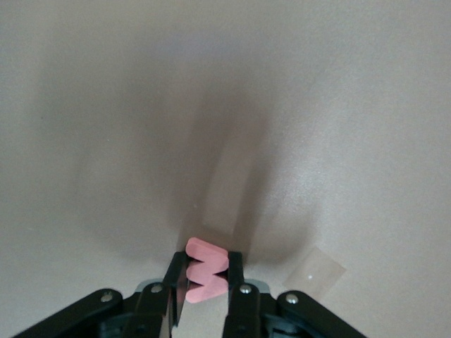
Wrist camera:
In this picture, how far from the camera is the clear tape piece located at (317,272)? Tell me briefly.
About 15.8cm from the camera.

